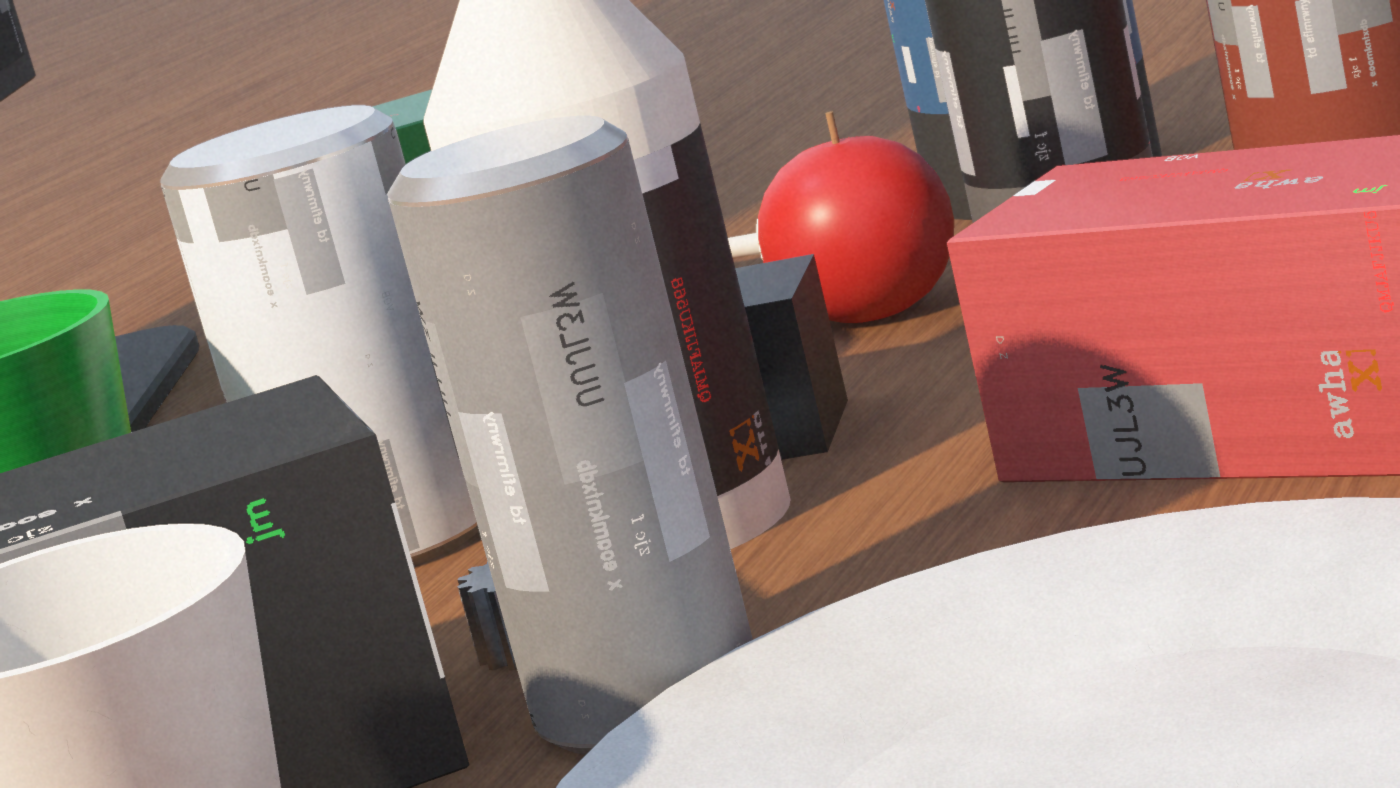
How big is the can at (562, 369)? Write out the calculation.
Physical size ≈ 12.8 cm
Edge pixels: (497, 130), (653, 698)
Apparent size = √((653 − 497)² + (698 − 130)²) = 589 px
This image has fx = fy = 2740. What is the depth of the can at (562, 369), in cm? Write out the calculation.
Distance = focal length × physical size ÷ apparent size = 2740 × 12.8 ÷ 589 = 59.5 cm
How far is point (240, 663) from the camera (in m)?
0.514
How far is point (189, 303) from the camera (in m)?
1.180
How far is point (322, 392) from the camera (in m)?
0.638
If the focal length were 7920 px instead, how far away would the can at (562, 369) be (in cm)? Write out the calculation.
Distance = focal length × physical size ÷ apparent size = 7920 × 12.8 ÷ 589 = 172.1 cm
